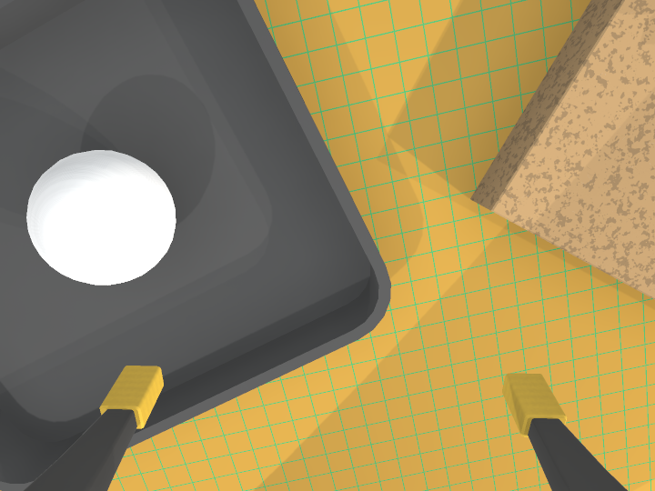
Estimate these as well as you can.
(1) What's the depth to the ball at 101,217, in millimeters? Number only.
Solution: 205
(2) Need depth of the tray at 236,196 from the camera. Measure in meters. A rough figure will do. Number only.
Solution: 0.27
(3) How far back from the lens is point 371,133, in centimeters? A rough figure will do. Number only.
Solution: 26
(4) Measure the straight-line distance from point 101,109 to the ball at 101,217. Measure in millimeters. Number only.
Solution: 81
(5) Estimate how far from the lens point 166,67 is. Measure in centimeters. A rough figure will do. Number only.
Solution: 25
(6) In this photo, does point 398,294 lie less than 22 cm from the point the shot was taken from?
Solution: Nope.
